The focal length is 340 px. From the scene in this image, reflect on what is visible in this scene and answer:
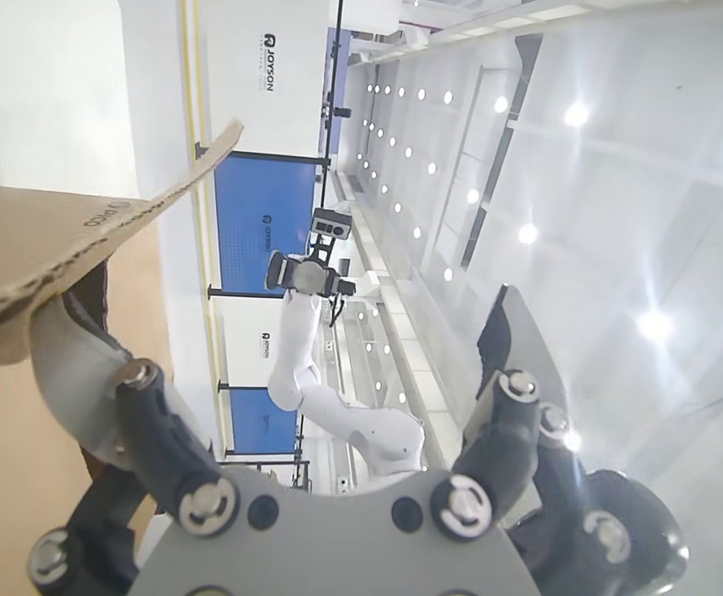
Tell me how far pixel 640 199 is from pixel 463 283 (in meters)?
2.825

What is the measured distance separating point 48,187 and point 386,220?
7456mm

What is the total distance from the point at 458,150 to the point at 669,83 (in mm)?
2982

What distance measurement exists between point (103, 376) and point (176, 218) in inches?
113.08

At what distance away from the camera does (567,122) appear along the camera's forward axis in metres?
4.094

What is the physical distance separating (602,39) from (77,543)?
5.408 m

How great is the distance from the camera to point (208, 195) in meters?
2.908

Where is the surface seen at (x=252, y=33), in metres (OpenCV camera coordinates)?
(-0.791, -1.931, 2.232)

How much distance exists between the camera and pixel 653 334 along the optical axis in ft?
11.491

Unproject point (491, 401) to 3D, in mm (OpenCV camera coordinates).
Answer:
(31, 25, 85)

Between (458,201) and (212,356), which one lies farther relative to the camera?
(458,201)

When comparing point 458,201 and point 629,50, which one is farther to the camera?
point 458,201

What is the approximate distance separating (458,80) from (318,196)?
434.4 centimetres

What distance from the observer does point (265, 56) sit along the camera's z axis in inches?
91.58

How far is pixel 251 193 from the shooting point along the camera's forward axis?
295.9cm

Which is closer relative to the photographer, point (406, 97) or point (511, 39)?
point (511, 39)

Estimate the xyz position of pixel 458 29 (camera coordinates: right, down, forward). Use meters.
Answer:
(1.485, -4.039, 4.780)

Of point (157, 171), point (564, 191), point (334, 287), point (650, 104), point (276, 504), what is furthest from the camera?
point (564, 191)

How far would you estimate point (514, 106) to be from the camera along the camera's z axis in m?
4.808

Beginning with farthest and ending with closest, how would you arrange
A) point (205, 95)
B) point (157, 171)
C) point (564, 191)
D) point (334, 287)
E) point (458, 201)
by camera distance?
point (458, 201) → point (564, 191) → point (205, 95) → point (157, 171) → point (334, 287)

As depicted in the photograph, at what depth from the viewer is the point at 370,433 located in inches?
28.17

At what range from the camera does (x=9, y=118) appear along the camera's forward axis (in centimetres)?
28.3

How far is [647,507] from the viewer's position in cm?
46.3
